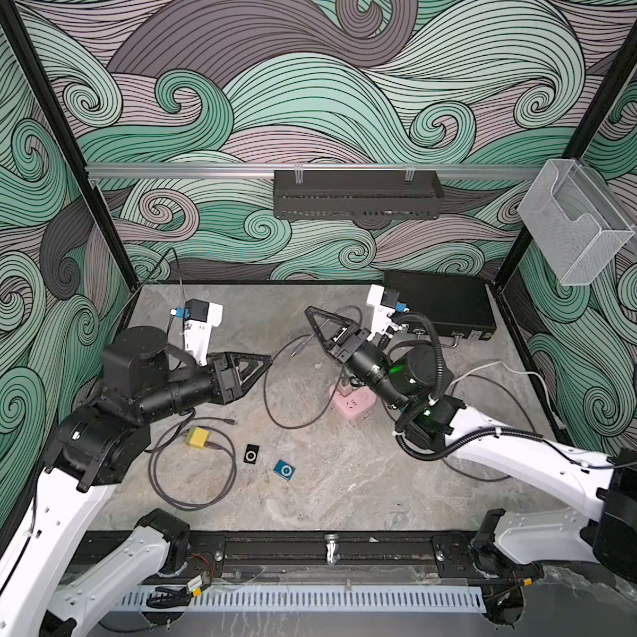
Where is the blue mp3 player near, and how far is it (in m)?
(284, 469), 0.852 m
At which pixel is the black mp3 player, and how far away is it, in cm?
(251, 455), 87.3 cm
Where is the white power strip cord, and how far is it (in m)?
(486, 365), 0.968 m
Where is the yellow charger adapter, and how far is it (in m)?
(195, 435), 0.894 m
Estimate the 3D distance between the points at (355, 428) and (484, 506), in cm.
30.9
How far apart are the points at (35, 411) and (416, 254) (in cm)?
108.6
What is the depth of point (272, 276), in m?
1.264
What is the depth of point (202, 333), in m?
0.533
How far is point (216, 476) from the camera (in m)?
0.854
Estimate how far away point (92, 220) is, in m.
1.052
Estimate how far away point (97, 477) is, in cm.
39.7
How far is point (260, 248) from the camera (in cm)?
117.7
